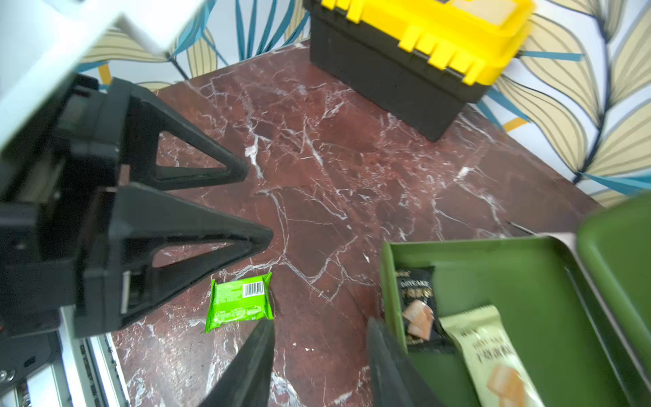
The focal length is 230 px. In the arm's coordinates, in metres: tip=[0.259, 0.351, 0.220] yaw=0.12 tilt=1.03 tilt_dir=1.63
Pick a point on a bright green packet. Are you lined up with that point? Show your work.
Bright green packet: at (240, 297)
Where the gripper would land if it went straight down: (301, 346)
Error right in the picture ≈ -0.075 m
Error up in the picture ≈ 0.045 m
Picture right, in the arm's axes = (cos(yaw), sin(yaw)) = (cos(0.12), sin(0.12)) = (0.993, 0.120)
Picture up, in the arm's axes = (-sin(yaw), cos(yaw)) = (-0.120, 0.993)
Move = error right × picture right + error up × picture up = -0.075 × (0.993, 0.120) + 0.045 × (-0.120, 0.993) = (-0.080, 0.036) m
Goal = tip + move = (0.259, 0.351) + (-0.080, 0.036) = (0.179, 0.387) m
Length of the move = √((-0.080)² + 0.036²) = 0.088 m
Lined up (within 0.02 m)? 0.088 ≥ 0.02, so no
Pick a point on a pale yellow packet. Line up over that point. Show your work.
Pale yellow packet: at (505, 387)
Where the gripper would land if it went straight down: (301, 346)
Error right in the picture ≈ 0.171 m
Error up in the picture ≈ -0.028 m
Picture right, in the arm's axes = (cos(yaw), sin(yaw)) = (cos(0.12), sin(0.12)) = (0.993, 0.120)
Picture up, in the arm's axes = (-sin(yaw), cos(yaw)) = (-0.120, 0.993)
Move = error right × picture right + error up × picture up = 0.171 × (0.993, 0.120) + (-0.028) × (-0.120, 0.993) = (0.173, -0.007) m
Goal = tip + move = (0.259, 0.351) + (0.173, -0.007) = (0.432, 0.344) m
Length of the move = √(0.173² + (-0.007)²) = 0.173 m
Lined up before the move (within 0.02 m)? 0.173 ≥ 0.02, so no
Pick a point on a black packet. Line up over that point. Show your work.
Black packet: at (414, 278)
Where the gripper would land if it went straight down: (301, 346)
Error right in the picture ≈ 0.114 m
Error up in the picture ≈ 0.057 m
Picture right, in the arm's axes = (cos(yaw), sin(yaw)) = (cos(0.12), sin(0.12)) = (0.993, 0.120)
Picture up, in the arm's axes = (-sin(yaw), cos(yaw)) = (-0.120, 0.993)
Move = error right × picture right + error up × picture up = 0.114 × (0.993, 0.120) + 0.057 × (-0.120, 0.993) = (0.106, 0.070) m
Goal = tip + move = (0.259, 0.351) + (0.106, 0.070) = (0.365, 0.421) m
Length of the move = √(0.106² + 0.070²) = 0.127 m
Lined up before the move (within 0.02 m)? 0.127 ≥ 0.02, so no
